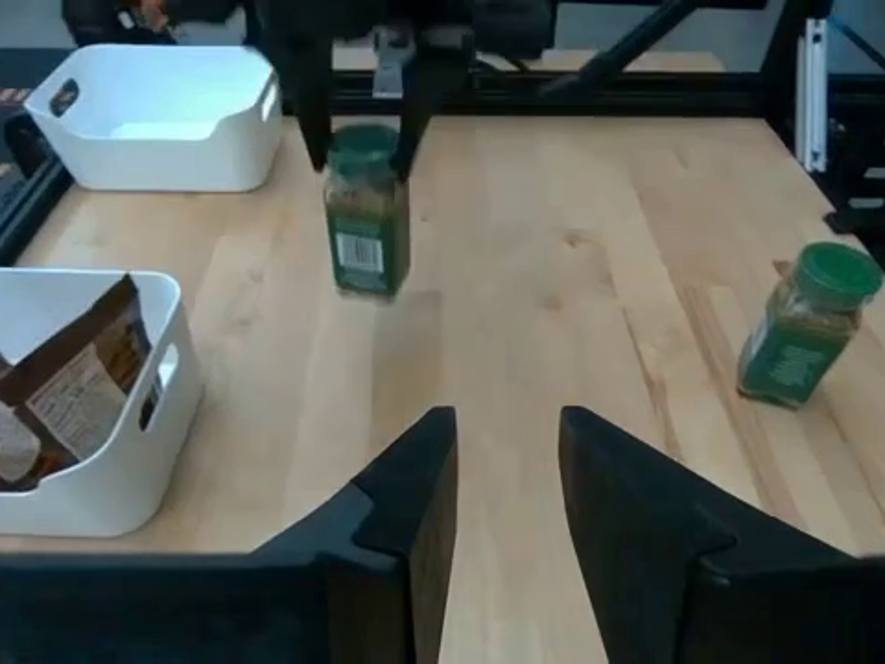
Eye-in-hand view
**The green-lidded spice jar near (x=804, y=332), relative to the gripper: left side or right side?**
right

**Q: lateral offset of the packet near (x=67, y=388) from the end effector's fingertips. Measure in meters.**
left: 0.190 m

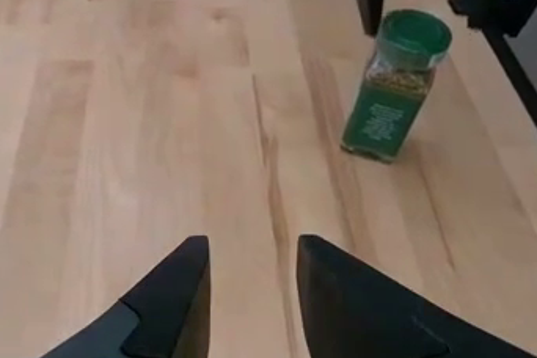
**The green-lidded spice jar near (x=415, y=36), relative to the gripper: left side or right side?**
right

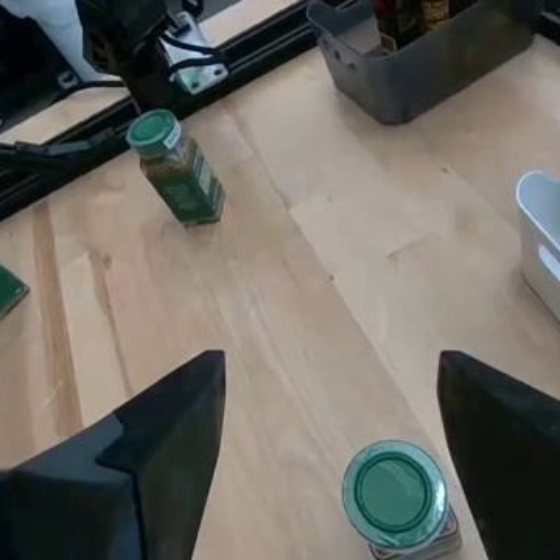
**The dark grey tray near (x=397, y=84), relative to the gripper: left side or right side?**
right

